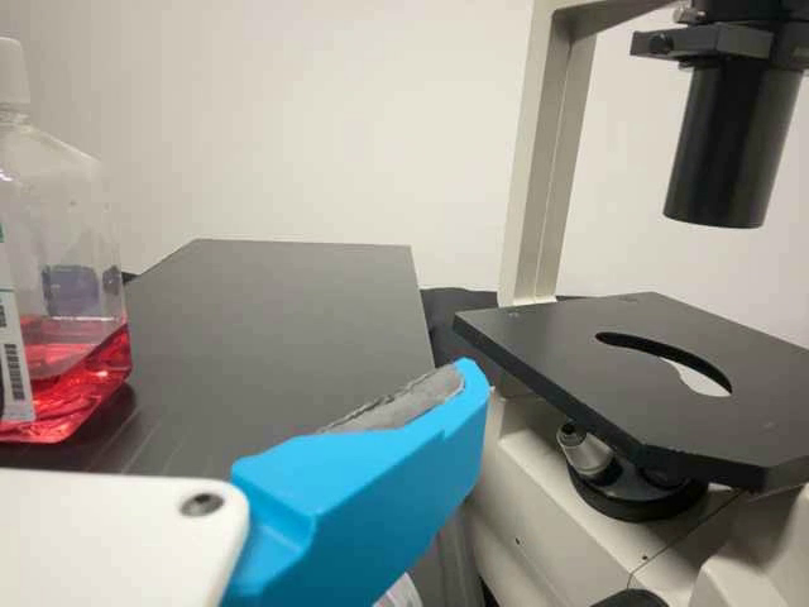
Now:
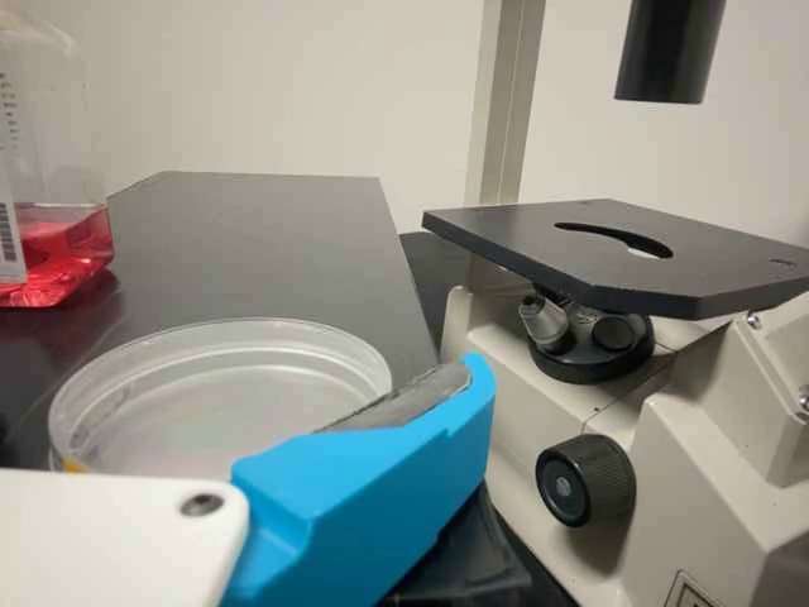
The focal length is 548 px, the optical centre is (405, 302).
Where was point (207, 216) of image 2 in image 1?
[234, 304]
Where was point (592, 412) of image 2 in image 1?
[640, 561]
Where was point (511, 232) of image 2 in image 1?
[547, 345]
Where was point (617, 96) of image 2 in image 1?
[666, 214]
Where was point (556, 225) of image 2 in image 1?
[598, 337]
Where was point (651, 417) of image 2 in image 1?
[709, 587]
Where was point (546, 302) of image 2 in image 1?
[588, 436]
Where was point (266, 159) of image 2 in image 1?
[299, 214]
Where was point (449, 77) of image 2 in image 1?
[484, 136]
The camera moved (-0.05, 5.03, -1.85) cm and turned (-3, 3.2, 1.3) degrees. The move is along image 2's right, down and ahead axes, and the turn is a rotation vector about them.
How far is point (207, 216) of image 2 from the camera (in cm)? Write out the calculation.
Same point in image 1: (234, 304)
Lens distortion: small
With the camera's turn undone = (234, 304) rotated by (3, -3.2, -1.3) degrees = (199, 279)
Parallax in y = 279 − 216 = 63 px
Pixels from centre = 279 − 302 = -23 px
Depth = (focal length × move down − pixels from centre × move ahead) / parallax = (548 × 5.03 − (-23) × (-1.85)) / 63 = (2756.44 − 42.55) / 63 = 2713.89 / 63 = 43.1 cm
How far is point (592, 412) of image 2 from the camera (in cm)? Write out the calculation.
Same point in image 1: (640, 561)
Lens distortion: small
With the camera's turn undone = (640, 561) rotated by (3, -3.2, -1.3) degrees = (605, 517)
Parallax in y = 517 − 412 = 105 px
Pixels from centre = 517 − 302 = 215 px
Depth = (focal length × move down − pixels from centre × move ahead) / parallax = (548 × 5.03 − 215 × (-1.85)) / 105 = (2756.44 − (-397.75)) / 105 = 3154.19 / 105 = 30.0 cm
